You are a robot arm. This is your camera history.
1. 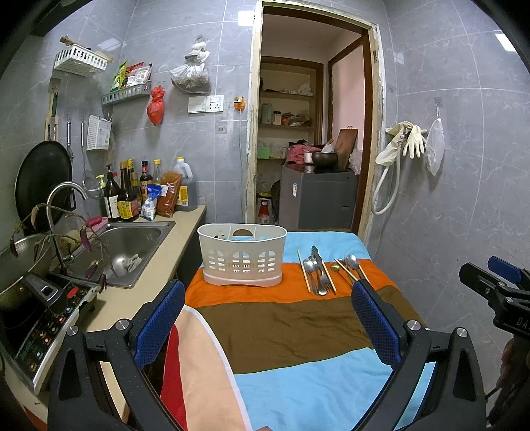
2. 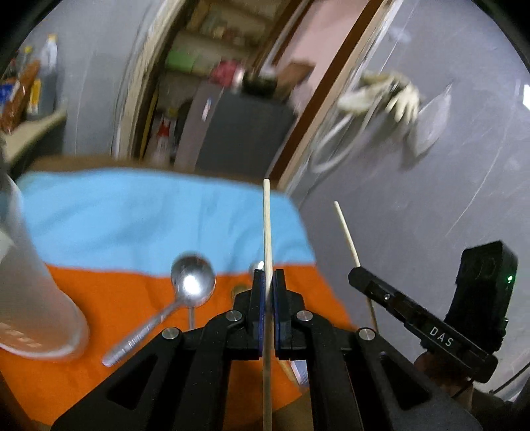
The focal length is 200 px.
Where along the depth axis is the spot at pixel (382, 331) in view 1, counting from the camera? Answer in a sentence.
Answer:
That's 0.067 m.
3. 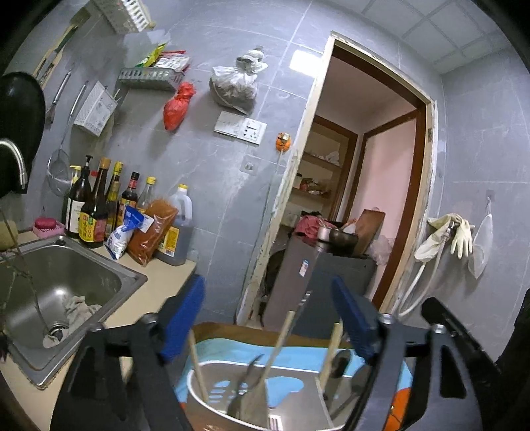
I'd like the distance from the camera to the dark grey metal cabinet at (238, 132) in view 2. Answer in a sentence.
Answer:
The depth is 1.023 m.
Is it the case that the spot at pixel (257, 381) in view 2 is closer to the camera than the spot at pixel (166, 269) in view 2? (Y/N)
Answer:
Y
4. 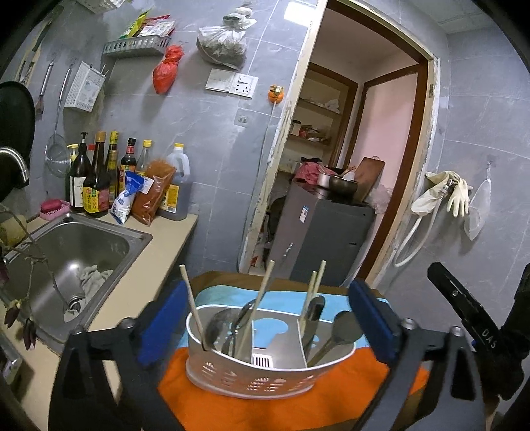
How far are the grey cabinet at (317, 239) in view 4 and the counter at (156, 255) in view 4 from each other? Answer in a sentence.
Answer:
That's roughly 1.013 m.
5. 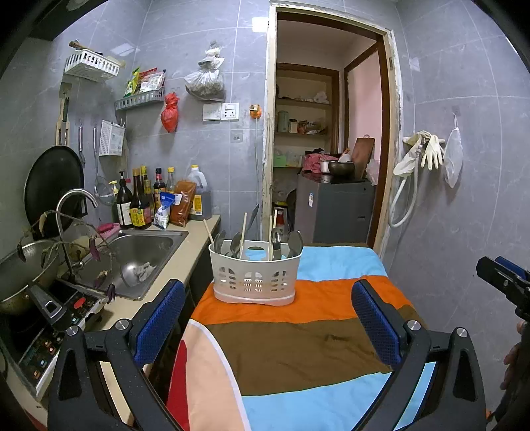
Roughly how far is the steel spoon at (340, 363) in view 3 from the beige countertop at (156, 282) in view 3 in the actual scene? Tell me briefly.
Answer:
Roughly 0.465 m in a straight line.
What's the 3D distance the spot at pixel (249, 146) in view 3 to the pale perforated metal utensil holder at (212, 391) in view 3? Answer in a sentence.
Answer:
My estimate is 0.689 m.
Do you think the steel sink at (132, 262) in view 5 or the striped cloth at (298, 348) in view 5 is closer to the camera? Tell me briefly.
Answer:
The striped cloth, I think.
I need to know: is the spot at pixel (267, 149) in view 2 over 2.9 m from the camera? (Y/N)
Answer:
N
